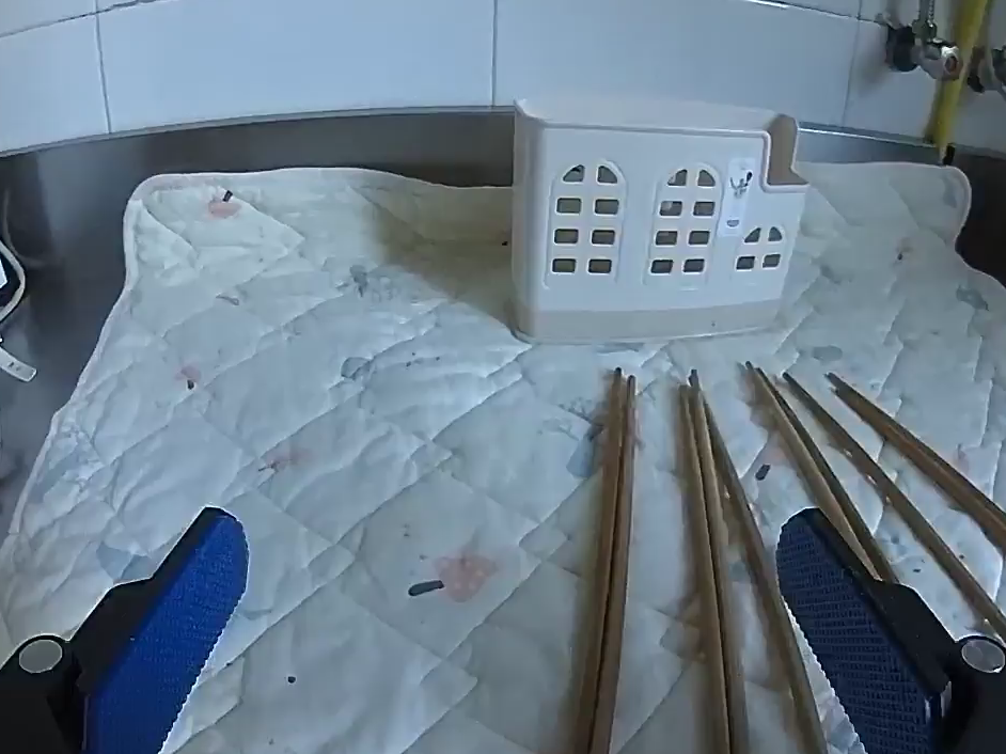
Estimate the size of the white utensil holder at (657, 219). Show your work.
Real size: about 15.7 cm
Opposite edges: (659, 103), (659, 338)
Size in the image = 338 - 103 = 235 px
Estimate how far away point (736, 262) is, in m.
0.411
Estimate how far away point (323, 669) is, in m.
0.216
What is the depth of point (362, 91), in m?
0.491
